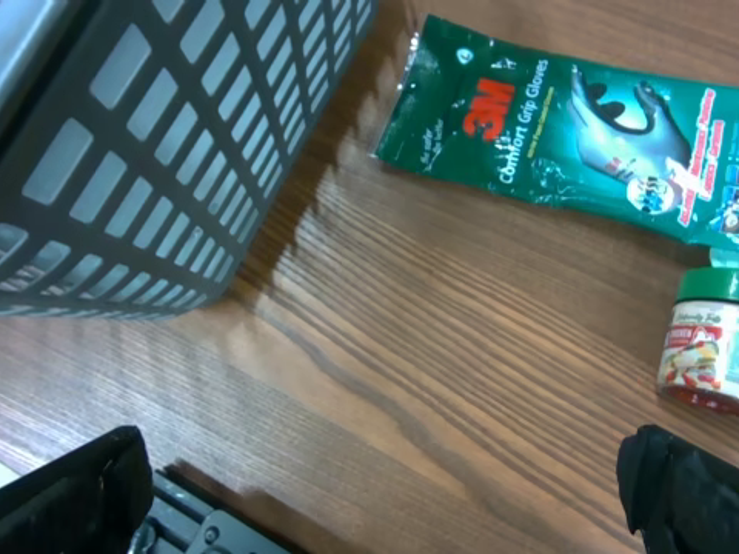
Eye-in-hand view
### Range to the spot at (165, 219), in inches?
9

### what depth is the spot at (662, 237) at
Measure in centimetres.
37

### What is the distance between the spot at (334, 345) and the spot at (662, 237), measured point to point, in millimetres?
265

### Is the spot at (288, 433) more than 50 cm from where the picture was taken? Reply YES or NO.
NO

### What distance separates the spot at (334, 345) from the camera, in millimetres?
376

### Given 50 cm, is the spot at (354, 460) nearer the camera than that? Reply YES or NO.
YES

